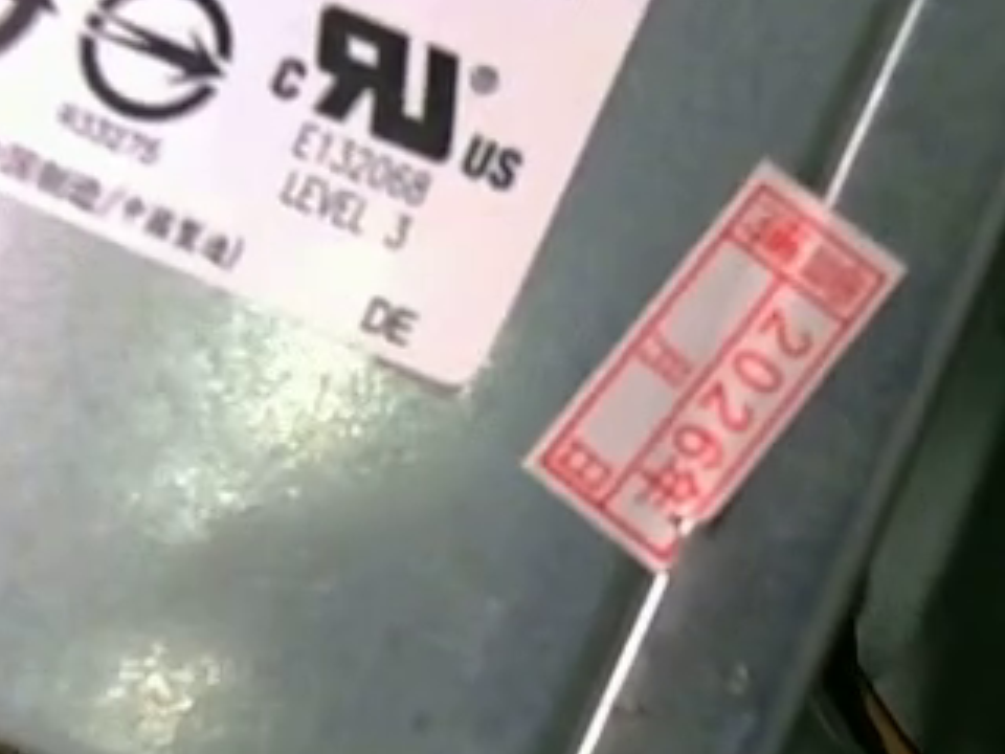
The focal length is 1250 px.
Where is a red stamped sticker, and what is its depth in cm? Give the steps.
Location: (717, 362)
Opposite edges: (593, 520), (834, 218)
Size in pixels = sqrt((834 - 593)^2 + (520 - 218)^2) = 386 px
Actual size ≈ 1.5 cm
Depth = focal length * actual size / size in pixels = 1250 * 1.5 / 386 = 4.9 cm
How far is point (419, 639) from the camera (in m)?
0.05
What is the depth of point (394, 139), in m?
0.05
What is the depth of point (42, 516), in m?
0.05
